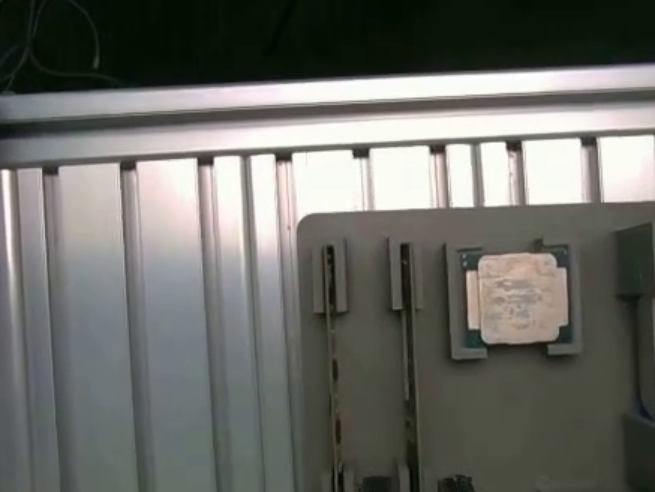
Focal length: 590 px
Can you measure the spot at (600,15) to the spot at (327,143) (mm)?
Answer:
It's about 1078 millimeters.
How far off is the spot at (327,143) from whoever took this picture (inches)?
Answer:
12.3 inches from the camera.
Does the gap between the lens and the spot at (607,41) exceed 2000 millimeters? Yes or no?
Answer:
No
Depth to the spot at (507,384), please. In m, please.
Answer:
Somewhere near 0.286 meters.
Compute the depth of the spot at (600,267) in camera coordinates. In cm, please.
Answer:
28.9 centimeters, roughly.
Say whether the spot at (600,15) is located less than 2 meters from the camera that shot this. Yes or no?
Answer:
Yes
